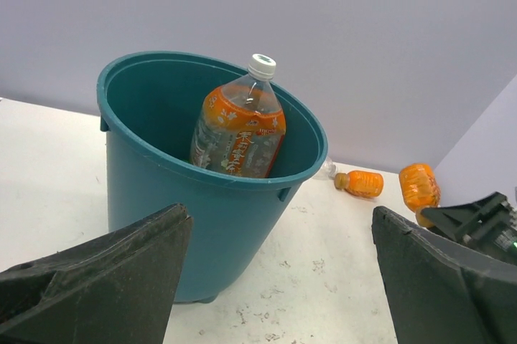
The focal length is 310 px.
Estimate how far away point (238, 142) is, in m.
0.389
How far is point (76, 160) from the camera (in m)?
0.545
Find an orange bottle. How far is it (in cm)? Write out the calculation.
Pixel: (362, 183)
Endpoints: (335, 179), (383, 187)
Apparent size = √((383 - 335)² + (187 - 179)²) = 49 px
Real size ≈ 12.4 cm
Distance from the camera = focal length × real size / apparent size = 310 × 12.4 / 49 = 78.4 cm
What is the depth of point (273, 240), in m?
0.589
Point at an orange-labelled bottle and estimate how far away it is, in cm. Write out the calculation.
Pixel: (417, 178)
Endpoints: (414, 164), (424, 206)
Apparent size = √((424 - 414)² + (206 - 164)²) = 43 px
Real size ≈ 8.2 cm
Distance from the camera = focal length × real size / apparent size = 310 × 8.2 / 43 = 59.1 cm
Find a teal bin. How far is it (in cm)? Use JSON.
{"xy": [155, 84], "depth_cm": 38.6}
